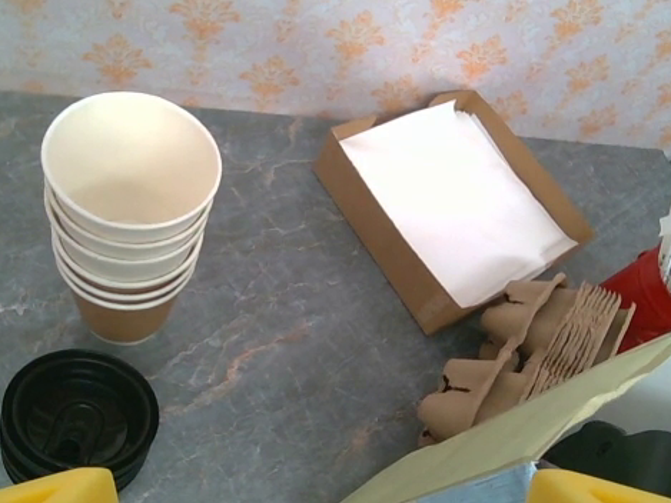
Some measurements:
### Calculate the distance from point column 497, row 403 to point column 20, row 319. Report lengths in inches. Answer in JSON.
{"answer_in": 13.8}

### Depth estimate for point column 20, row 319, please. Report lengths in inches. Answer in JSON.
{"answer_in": 15.7}

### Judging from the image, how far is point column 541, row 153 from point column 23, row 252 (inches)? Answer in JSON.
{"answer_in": 23.3}

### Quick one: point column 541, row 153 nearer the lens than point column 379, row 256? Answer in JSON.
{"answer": false}

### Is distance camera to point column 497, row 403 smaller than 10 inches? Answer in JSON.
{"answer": false}

